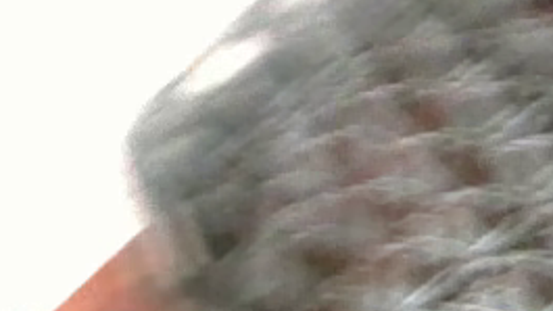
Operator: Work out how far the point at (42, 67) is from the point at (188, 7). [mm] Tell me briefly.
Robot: The distance of the point at (42, 67) from the point at (188, 7) is about 105 mm.
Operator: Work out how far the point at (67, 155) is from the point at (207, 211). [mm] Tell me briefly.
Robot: The distance of the point at (67, 155) from the point at (207, 211) is about 112 mm.
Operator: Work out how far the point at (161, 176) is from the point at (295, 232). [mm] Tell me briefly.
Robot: The distance of the point at (161, 176) from the point at (295, 232) is about 113 mm.
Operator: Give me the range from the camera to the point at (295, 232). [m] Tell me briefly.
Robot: The point at (295, 232) lies at roughly 0.487 m from the camera.
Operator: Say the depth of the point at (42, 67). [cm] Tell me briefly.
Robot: From where the picture was taken, the point at (42, 67) is about 46.2 cm away.
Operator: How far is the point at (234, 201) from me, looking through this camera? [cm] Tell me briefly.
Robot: The point at (234, 201) lies at roughly 51.8 cm from the camera.
